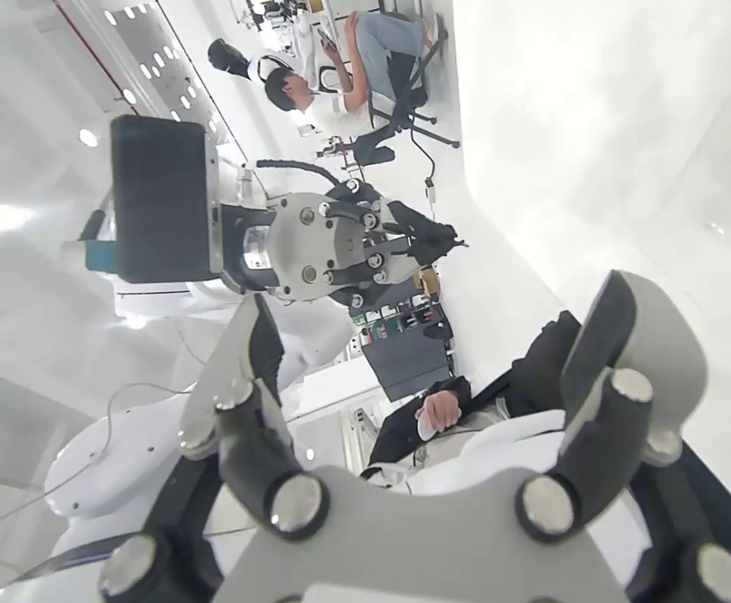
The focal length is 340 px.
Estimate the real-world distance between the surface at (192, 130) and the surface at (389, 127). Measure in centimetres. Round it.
247
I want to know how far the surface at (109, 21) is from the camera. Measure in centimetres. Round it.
522
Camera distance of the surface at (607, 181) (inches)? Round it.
8
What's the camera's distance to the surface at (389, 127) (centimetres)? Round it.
229
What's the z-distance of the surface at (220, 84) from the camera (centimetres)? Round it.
571
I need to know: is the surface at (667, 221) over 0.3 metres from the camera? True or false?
false
